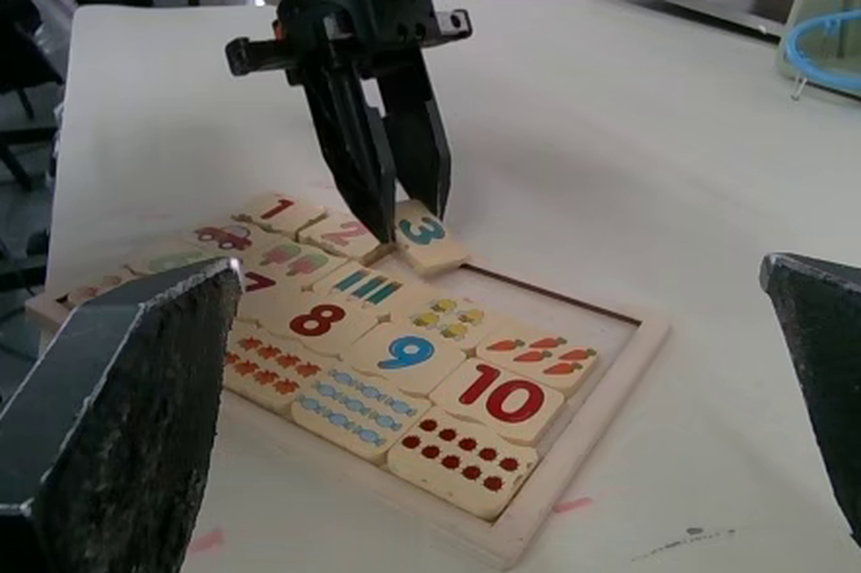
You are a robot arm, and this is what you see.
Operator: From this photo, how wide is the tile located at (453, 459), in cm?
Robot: Approx. 3.5 cm
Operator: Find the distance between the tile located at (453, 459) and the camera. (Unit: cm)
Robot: Approx. 20.8 cm
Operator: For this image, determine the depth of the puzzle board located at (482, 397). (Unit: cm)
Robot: Approx. 23.1 cm
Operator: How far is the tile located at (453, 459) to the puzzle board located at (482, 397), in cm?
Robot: Approx. 2.8 cm
